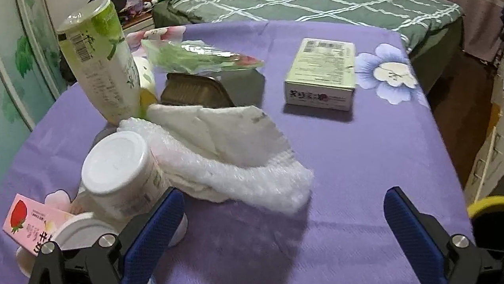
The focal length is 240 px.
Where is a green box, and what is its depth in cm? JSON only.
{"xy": [321, 75], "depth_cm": 25.9}
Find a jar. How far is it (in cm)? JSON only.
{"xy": [121, 176], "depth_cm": 10.1}
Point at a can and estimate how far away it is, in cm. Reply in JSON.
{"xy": [101, 65], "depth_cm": 15.2}
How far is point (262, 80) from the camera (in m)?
0.31
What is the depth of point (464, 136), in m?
1.26
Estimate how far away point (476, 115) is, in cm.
139.2
